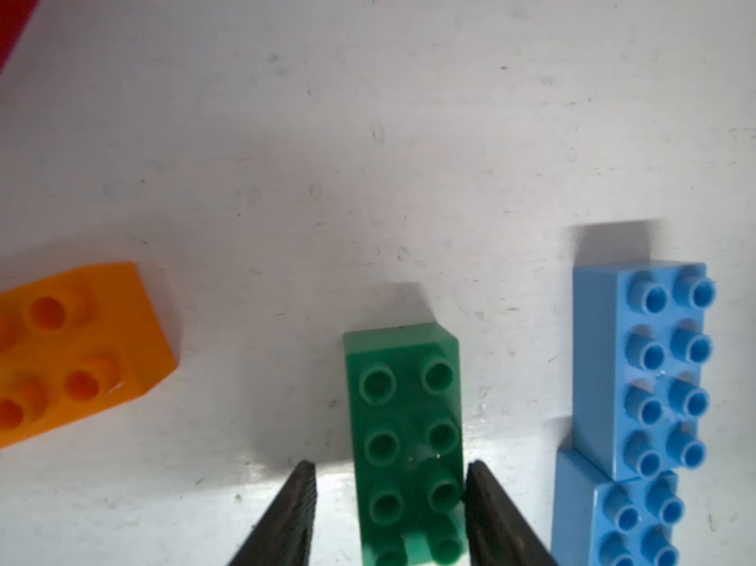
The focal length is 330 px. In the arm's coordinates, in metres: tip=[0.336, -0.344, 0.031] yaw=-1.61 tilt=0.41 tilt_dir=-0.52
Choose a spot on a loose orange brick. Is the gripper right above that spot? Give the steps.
Loose orange brick: at (30, 358)
Spot straight below the gripper: (389, 476)
Error right in the picture ≈ -0.082 m
Error up in the picture ≈ 0.038 m
Picture right, in the arm's axes = (cos(yaw), sin(yaw)) = (cos(-1.61), sin(-1.61)) = (-0.039, -0.999)
Picture up, in the arm's axes = (-sin(yaw), cos(yaw)) = (0.999, -0.039)
Move = error right × picture right + error up × picture up = -0.082 × (-0.039, -0.999) + 0.038 × (0.999, -0.039) = (0.041, 0.080) m
New position = tip + move = (0.336, -0.344) + (0.041, 0.080) = (0.377, -0.264) m
Length of the move = √(0.041² + 0.080²) = 0.090 m
Lined up (within 0.02 m)? 0.090 ≥ 0.02, so no
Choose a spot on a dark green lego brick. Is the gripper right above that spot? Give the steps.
Dark green lego brick: at (405, 449)
Spot straight below the gripper: (389, 476)
Error right in the picture ≈ 0.005 m
Error up in the picture ≈ 0.008 m
Picture right, in the arm's axes = (cos(yaw), sin(yaw)) = (cos(-1.61), sin(-1.61)) = (-0.039, -0.999)
Picture up, in the arm's axes = (-sin(yaw), cos(yaw)) = (0.999, -0.039)
Move = error right × picture right + error up × picture up = 0.005 × (-0.039, -0.999) + 0.008 × (0.999, -0.039) = (0.008, -0.005) m
New position = tip + move = (0.336, -0.344) + (0.008, -0.005) = (0.344, -0.349) m
Length of the move = √(0.008² + (-0.005)²) = 0.009 m
Lined up (within 0.02 m)? 0.009 < 0.02, so yes
